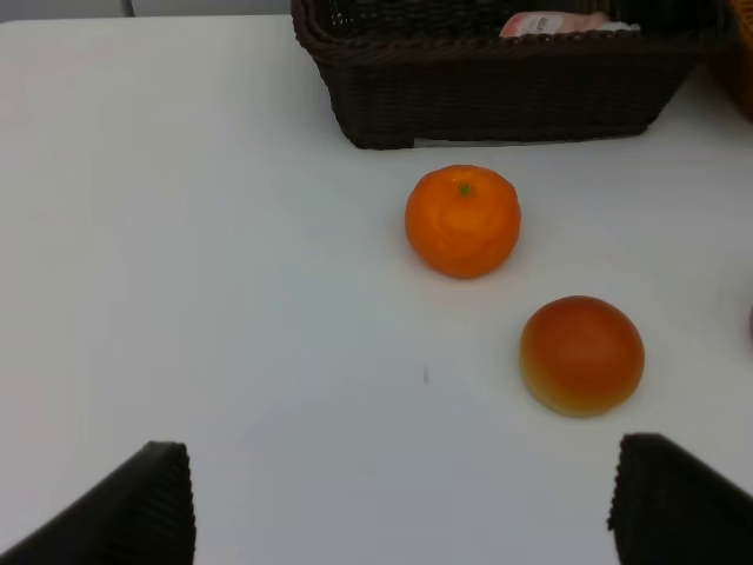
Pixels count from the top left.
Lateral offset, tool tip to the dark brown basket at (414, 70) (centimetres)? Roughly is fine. 2cm right.
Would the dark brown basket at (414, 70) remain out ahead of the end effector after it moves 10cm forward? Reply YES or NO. YES.
